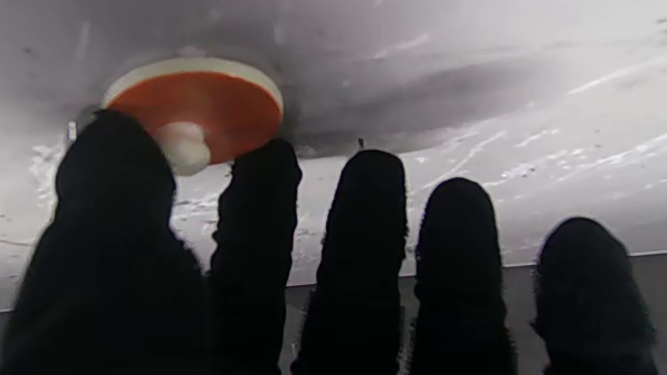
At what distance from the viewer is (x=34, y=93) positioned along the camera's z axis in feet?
0.341

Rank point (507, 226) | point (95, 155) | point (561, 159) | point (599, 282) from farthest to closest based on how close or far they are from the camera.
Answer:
1. point (507, 226)
2. point (561, 159)
3. point (599, 282)
4. point (95, 155)

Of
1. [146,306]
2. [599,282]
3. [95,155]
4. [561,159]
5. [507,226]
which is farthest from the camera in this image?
[507,226]

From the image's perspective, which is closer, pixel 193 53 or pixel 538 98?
pixel 193 53

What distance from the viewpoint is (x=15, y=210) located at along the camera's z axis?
7.30 inches

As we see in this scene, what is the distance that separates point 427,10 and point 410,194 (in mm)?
106

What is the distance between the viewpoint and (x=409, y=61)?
104mm

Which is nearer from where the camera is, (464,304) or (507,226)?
(464,304)

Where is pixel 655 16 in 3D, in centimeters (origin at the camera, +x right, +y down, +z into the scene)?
(5.6, -3.0, 9.7)

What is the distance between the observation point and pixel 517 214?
227 mm

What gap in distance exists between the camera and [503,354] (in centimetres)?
11.5

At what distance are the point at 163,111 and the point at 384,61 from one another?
0.149 ft

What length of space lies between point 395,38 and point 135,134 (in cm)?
5.0

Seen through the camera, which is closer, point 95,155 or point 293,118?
point 95,155

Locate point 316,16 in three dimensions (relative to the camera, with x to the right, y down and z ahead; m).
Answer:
(-0.003, -0.028, 0.087)

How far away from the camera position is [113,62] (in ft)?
0.313

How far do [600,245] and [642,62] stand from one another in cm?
3.8

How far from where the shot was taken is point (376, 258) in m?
0.117

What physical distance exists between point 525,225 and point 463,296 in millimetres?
144

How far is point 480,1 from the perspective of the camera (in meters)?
0.088

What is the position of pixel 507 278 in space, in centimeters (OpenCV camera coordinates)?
(11.1, 5.9, 34.7)

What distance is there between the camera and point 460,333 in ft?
0.373
